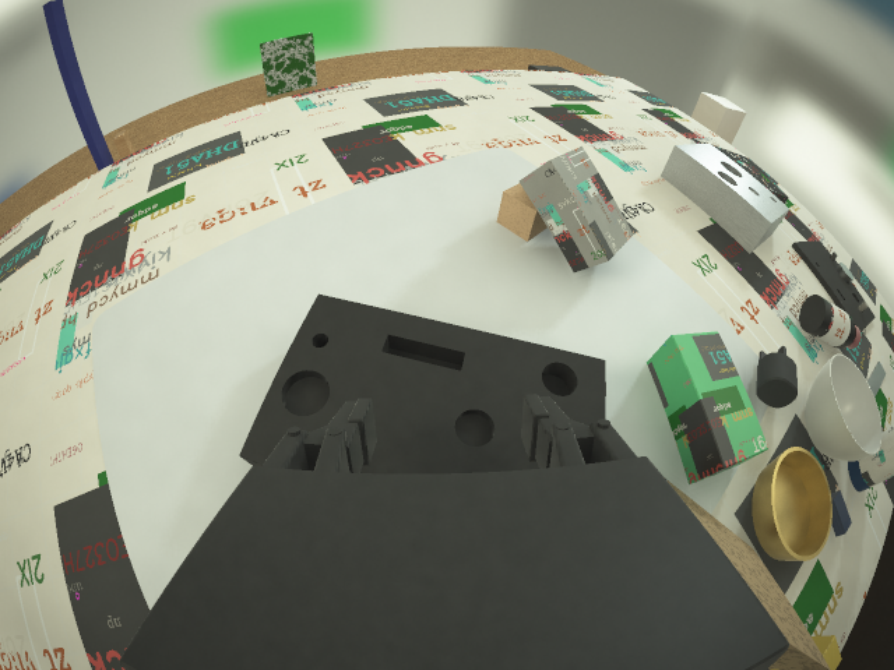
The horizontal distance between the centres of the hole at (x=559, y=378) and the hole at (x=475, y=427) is 5.5 cm.
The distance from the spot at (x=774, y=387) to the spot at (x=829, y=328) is 17.1 cm.
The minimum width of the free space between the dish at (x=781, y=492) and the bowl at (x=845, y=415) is 2.8 cm.
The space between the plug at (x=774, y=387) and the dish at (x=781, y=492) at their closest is 4.2 cm.
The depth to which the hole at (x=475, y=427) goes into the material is 0.6 cm.
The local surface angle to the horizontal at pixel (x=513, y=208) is 89°.
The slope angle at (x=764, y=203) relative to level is 0°.
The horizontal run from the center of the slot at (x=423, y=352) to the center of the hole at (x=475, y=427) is 4.9 cm.
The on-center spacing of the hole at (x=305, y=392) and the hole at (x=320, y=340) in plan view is 3.2 cm.
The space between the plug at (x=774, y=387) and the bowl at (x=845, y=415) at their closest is 2.7 cm.
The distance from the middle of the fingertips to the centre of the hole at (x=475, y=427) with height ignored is 1.6 cm.
